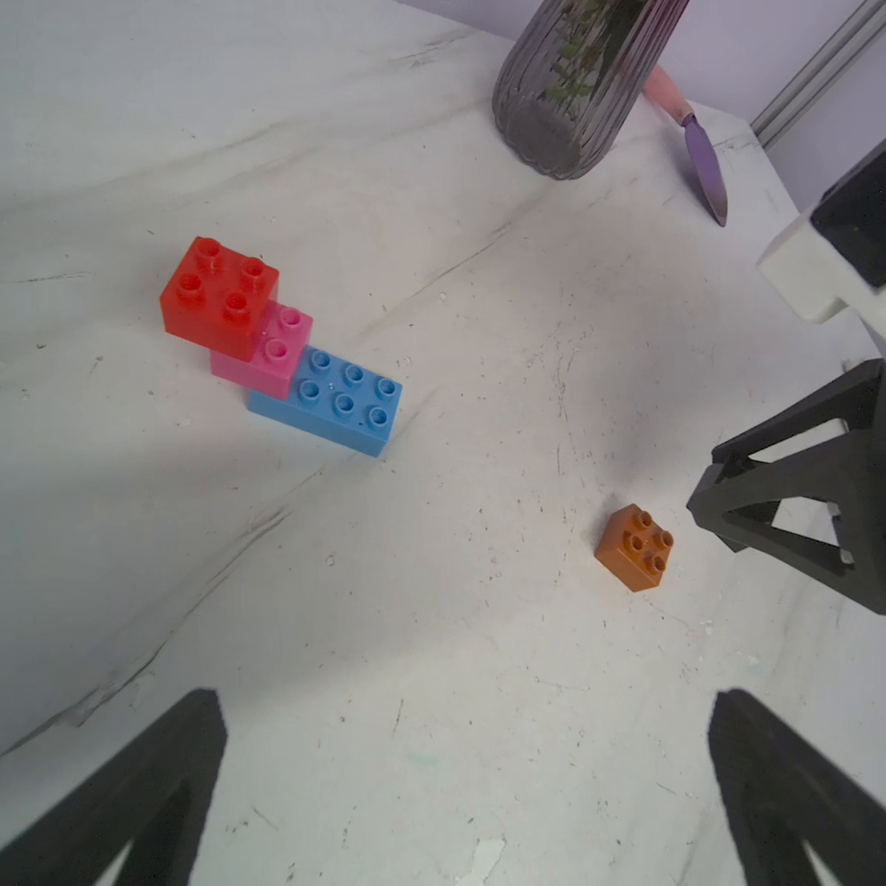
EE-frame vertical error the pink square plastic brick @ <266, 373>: up: 2 cm
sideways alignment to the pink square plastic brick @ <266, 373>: left: 8 cm
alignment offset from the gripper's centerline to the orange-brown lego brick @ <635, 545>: right: 9 cm, then down: 8 cm
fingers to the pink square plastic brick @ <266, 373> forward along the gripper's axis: 13 cm
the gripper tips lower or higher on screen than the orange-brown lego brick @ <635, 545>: lower
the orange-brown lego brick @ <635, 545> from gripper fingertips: 20 cm
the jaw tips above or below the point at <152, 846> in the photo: above
